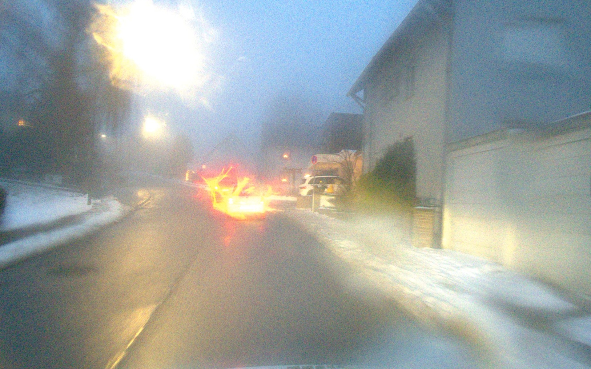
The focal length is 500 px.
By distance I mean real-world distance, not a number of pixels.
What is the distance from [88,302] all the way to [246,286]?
7.25 feet

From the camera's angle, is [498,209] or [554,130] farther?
[498,209]

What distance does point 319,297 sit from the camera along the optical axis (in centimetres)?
693

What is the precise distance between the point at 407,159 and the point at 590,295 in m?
8.28

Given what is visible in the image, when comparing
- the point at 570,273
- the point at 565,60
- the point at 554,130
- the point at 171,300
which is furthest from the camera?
the point at 565,60

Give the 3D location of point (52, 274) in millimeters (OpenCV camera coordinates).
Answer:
(-3919, 1406, 7859)

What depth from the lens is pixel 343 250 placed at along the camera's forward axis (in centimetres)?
1111

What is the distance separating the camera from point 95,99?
30.1 m

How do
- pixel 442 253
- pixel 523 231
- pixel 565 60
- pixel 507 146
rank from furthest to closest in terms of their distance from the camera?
1. pixel 565 60
2. pixel 442 253
3. pixel 507 146
4. pixel 523 231

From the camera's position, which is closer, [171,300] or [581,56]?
[171,300]

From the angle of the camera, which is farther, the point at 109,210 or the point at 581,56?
the point at 109,210

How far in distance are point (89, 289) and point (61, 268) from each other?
1.87 metres

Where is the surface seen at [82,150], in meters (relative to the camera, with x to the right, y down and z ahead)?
(-13.42, -1.83, 30.70)

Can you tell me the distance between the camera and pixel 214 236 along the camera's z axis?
1382 centimetres

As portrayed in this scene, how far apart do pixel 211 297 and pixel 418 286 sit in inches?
118

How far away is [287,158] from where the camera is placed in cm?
5940

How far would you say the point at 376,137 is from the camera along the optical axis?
79.0 ft

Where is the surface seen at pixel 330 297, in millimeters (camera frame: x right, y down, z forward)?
(417, 1531, 6881)

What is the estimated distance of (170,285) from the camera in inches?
291

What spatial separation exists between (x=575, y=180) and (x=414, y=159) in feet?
24.9

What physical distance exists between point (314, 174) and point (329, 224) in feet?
25.8

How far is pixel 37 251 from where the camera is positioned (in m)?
9.68

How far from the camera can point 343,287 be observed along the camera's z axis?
24.6 ft
